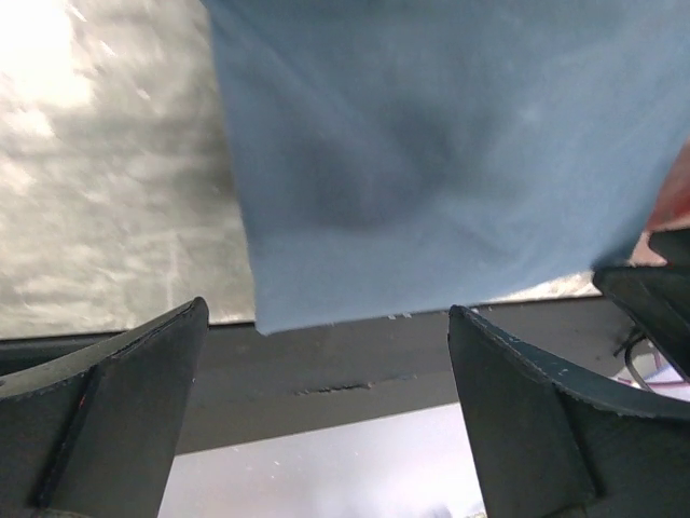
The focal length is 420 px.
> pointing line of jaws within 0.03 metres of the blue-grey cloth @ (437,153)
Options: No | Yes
No
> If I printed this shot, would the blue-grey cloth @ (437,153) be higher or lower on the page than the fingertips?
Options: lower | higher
higher
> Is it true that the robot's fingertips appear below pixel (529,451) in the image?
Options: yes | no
no
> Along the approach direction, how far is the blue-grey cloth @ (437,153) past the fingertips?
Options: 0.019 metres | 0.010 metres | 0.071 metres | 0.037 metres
0.071 metres
